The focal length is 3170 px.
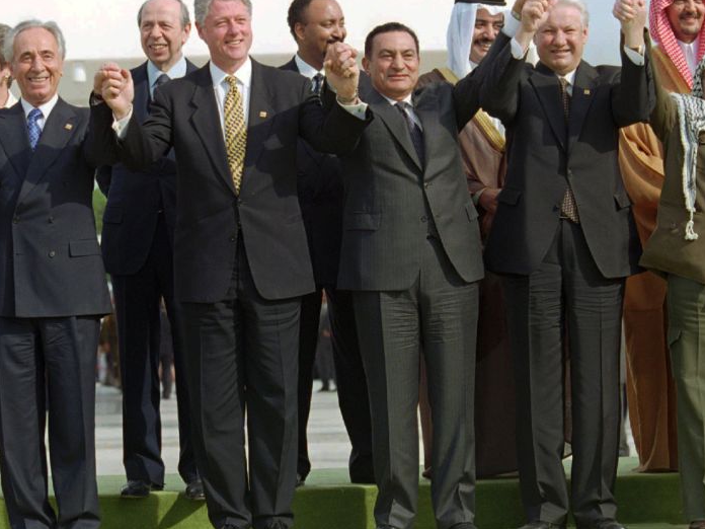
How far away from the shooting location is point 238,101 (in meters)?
12.1

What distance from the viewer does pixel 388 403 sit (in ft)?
39.4

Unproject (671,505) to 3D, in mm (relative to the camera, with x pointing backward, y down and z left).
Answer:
(-13249, 1005, -1331)

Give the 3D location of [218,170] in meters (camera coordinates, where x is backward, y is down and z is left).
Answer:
(-11.91, -0.35, 0.50)

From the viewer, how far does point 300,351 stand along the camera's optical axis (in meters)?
12.8

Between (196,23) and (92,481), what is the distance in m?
1.93

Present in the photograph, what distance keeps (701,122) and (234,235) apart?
6.50 ft

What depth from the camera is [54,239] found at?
11.9m

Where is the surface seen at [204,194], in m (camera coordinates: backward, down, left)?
(-11.94, -0.26, 0.56)

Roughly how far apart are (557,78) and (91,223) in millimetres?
1960

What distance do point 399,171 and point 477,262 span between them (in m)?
0.51

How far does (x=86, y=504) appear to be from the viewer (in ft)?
39.0

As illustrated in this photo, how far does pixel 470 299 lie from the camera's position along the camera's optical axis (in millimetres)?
12187

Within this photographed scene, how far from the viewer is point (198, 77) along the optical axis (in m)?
12.2

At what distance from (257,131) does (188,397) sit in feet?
3.96

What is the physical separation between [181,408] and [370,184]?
1732 millimetres

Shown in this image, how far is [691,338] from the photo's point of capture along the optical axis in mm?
12459

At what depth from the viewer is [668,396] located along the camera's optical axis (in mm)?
13709
